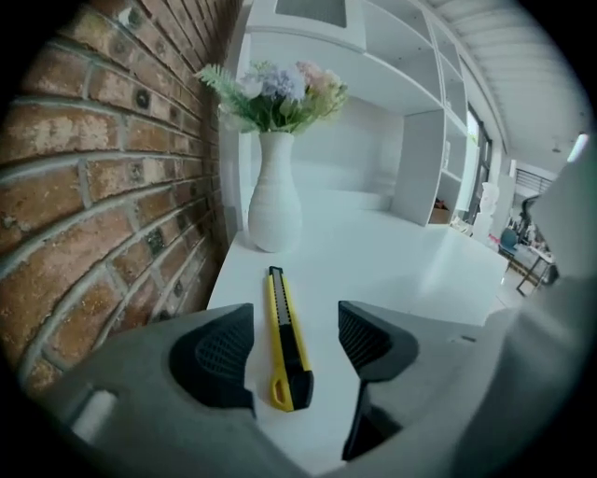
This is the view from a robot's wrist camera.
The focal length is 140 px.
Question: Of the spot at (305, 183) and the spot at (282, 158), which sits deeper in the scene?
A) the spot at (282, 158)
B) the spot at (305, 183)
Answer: B) the spot at (305, 183)

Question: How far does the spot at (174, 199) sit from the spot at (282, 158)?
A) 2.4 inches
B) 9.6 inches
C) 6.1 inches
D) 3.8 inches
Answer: B) 9.6 inches

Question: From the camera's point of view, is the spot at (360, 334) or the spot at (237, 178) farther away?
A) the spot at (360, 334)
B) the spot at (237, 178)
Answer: B) the spot at (237, 178)

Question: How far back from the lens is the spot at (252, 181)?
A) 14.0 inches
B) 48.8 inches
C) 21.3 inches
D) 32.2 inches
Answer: C) 21.3 inches

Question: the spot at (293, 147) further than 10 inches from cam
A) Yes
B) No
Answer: A) Yes

